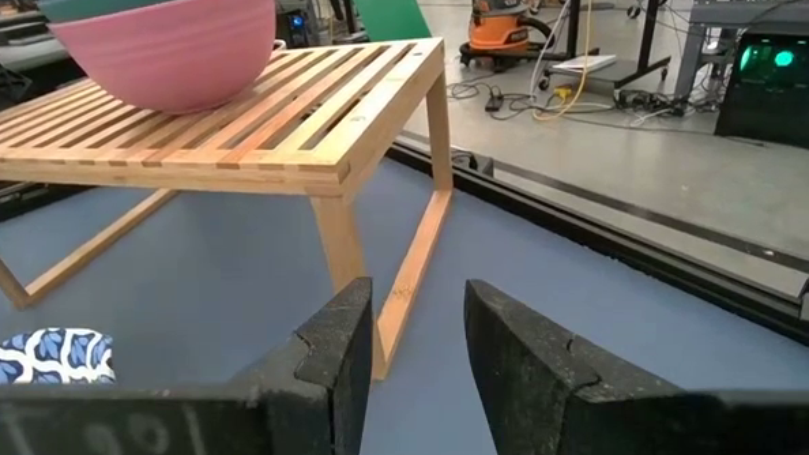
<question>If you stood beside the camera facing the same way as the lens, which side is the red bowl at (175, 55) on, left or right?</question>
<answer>Left.</answer>
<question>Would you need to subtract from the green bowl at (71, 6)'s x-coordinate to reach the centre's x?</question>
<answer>No.</answer>
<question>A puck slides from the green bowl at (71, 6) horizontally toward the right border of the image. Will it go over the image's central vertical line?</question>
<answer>Yes.</answer>
